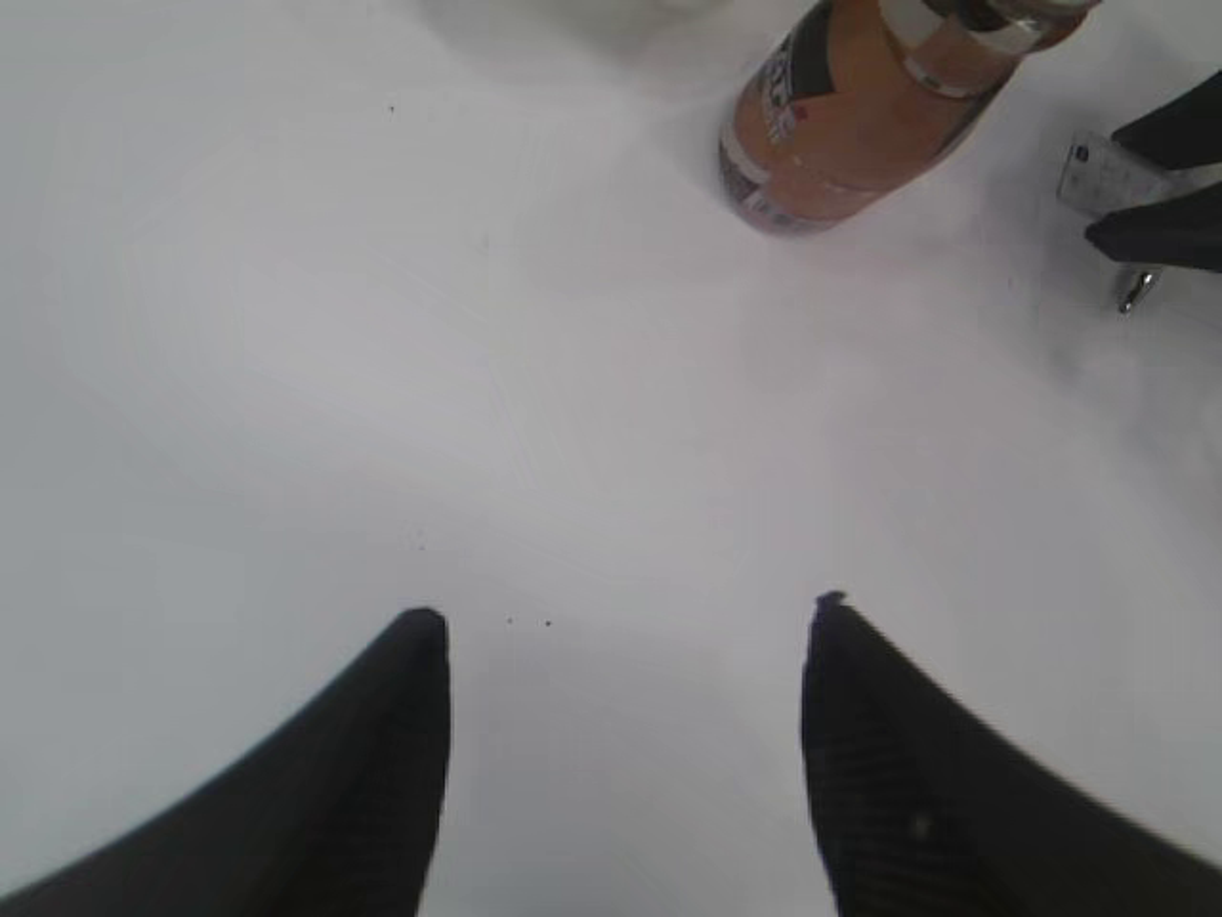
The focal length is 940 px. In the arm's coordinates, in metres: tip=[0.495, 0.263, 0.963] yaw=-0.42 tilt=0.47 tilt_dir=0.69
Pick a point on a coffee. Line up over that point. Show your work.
Coffee: pixel (860, 106)
Going straight down, the gripper lands at: (490, 551)
Gap right in the image ≈ 0.085 m
Gap up in the image ≈ 0.121 m
Image right, in the arm's axes = (cos(yaw), sin(yaw)) = (cos(-0.42), sin(-0.42)) = (0.913, -0.408)
Image up, in the arm's axes = (-sin(yaw), cos(yaw)) = (0.408, 0.913)
Move = gap right × image right + gap up × image up = 0.085 × (0.913, -0.408) + 0.121 × (0.408, 0.913) = (0.127, 0.076) m
Target = tip + move = (0.495, 0.263) + (0.127, 0.076) = (0.622, 0.339) m
Length of the move = √(0.127² + 0.076²) = 0.148 m
Lined up already (within 0.02 m)? 0.148 ≥ 0.02, so no
